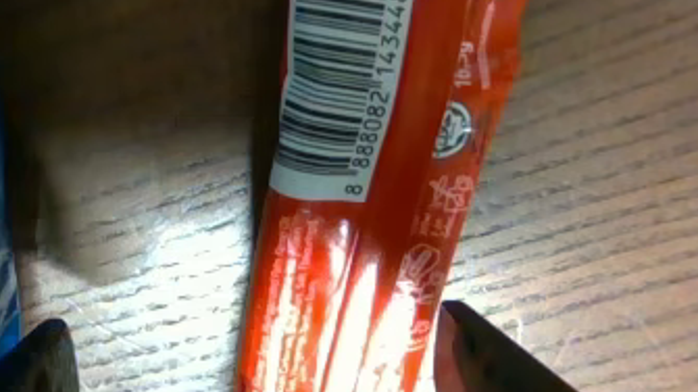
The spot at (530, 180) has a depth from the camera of 108mm.
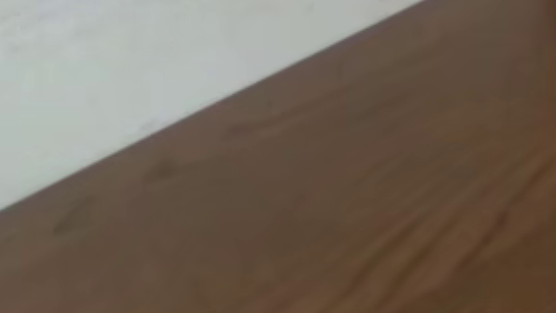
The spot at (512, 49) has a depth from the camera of 539mm.
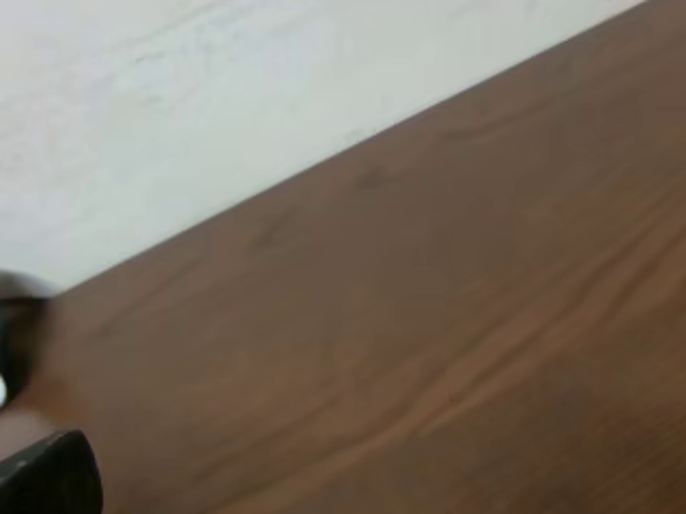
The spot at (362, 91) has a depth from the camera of 597mm.
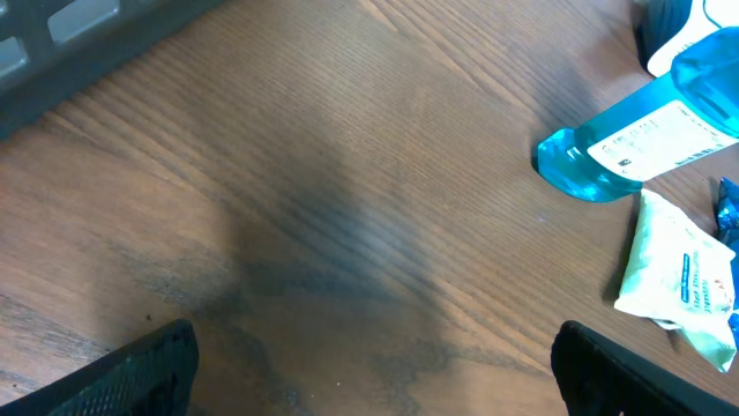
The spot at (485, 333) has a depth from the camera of 201mm.
